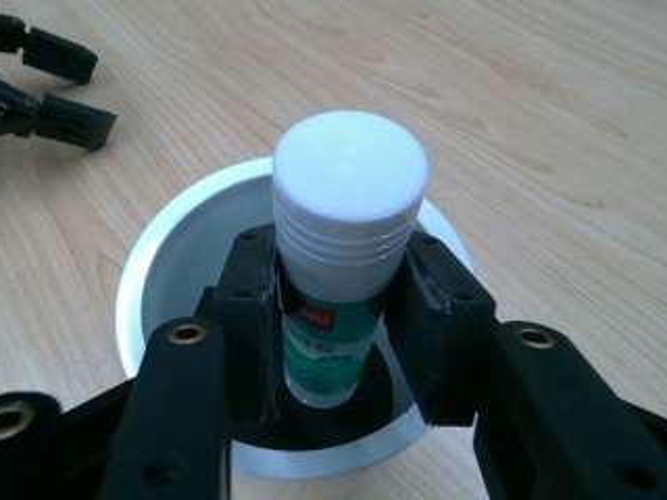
Along the camera's viewing axis, the glue stick seen at (342, 228) is 7.2 centimetres out.
Of the two, the white cup seen at (159, 259) and the surface at (128, 30), the one nearest the camera is the white cup seen at (159, 259).
The distance of the glue stick seen at (342, 228) from the white cup seen at (159, 259) is about 6.4 centimetres.
From where the picture was taken, the surface at (492, 338) is about 7.5 centimetres away.
Comparing the surface at (132, 292) with the surface at (38, 298), the object at greater depth is the surface at (38, 298).
